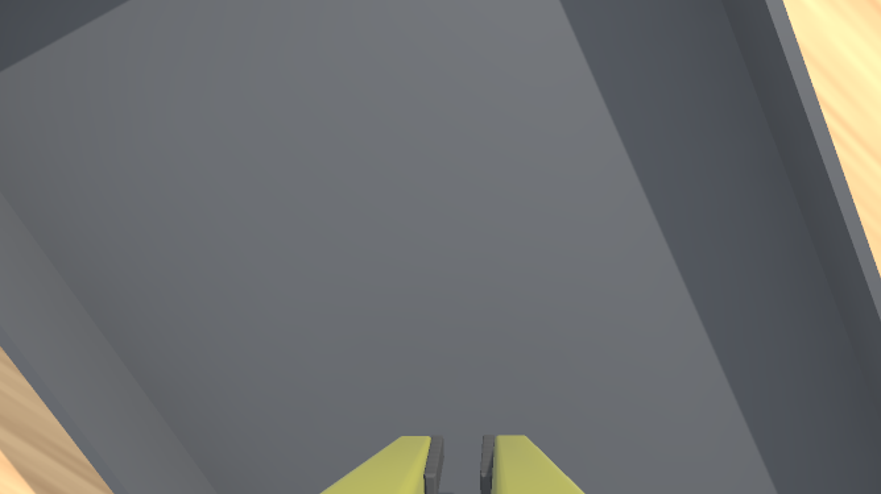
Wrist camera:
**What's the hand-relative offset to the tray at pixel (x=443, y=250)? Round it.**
Left 0.00 meters, up 0.04 meters and forward 0.02 meters.

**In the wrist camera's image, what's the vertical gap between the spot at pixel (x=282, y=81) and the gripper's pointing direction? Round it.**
Up 0.07 meters.

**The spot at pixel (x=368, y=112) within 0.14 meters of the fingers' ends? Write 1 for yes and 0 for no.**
1

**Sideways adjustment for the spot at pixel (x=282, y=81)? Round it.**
Left 0.04 meters.

